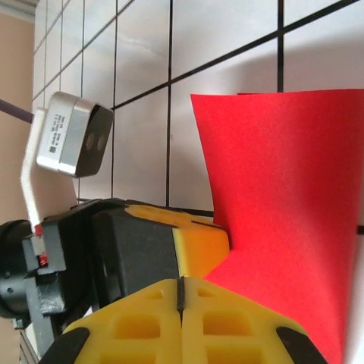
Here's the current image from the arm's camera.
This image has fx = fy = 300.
point (18, 102) vs the paper seen at (289, 205), which is further away
point (18, 102)

point (261, 228) vs point (330, 296), which is further away
point (261, 228)

point (201, 251) vs point (97, 341), which is further away
point (201, 251)

At what distance from the camera does point (231, 143) appear in m?
0.157m

